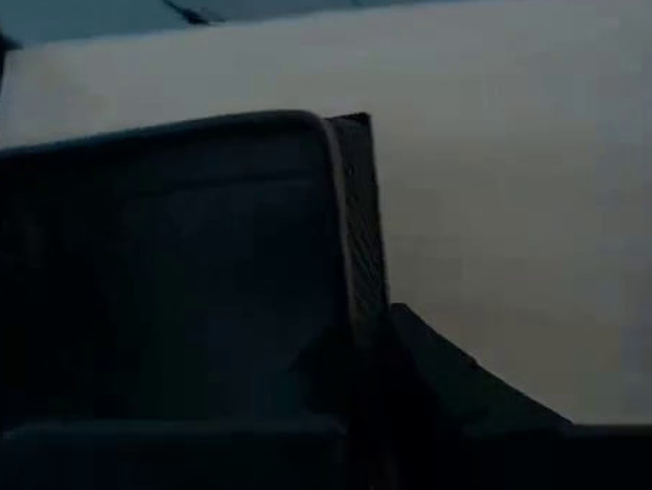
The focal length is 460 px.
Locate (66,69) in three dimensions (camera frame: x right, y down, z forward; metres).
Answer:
(-0.136, -0.092, 0.239)

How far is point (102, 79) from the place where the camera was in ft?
0.76

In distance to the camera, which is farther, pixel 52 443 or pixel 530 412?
pixel 530 412

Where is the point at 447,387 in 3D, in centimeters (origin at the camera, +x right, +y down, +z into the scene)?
(1.7, 2.0, 6.5)

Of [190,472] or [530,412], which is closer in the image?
[190,472]

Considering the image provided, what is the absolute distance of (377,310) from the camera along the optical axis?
97 mm

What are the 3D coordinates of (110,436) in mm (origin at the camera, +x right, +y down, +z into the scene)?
(-16, 14, 34)

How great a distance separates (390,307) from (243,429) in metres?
0.07

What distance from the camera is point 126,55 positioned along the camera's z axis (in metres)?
0.23

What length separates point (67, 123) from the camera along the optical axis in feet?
0.77

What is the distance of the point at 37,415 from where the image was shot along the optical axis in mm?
163

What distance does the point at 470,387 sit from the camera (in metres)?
0.07

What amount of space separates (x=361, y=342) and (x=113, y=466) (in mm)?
53

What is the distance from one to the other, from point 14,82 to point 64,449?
282mm

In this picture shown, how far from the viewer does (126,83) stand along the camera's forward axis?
227mm

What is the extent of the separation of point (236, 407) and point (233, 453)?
0.381 feet

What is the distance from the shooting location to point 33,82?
24.5 centimetres

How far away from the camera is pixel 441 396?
6.2 cm
